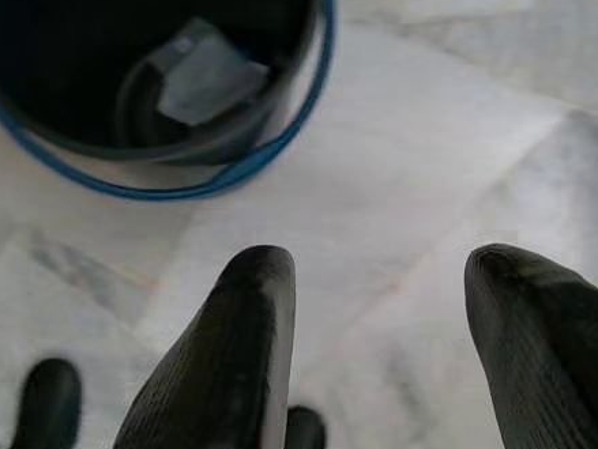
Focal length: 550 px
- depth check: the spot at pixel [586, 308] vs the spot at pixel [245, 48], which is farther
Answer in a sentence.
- That's the spot at pixel [245, 48].
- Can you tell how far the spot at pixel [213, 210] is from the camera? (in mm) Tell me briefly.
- 686 millimeters.
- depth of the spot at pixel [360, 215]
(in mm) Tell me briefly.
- Depth: 684 millimeters.
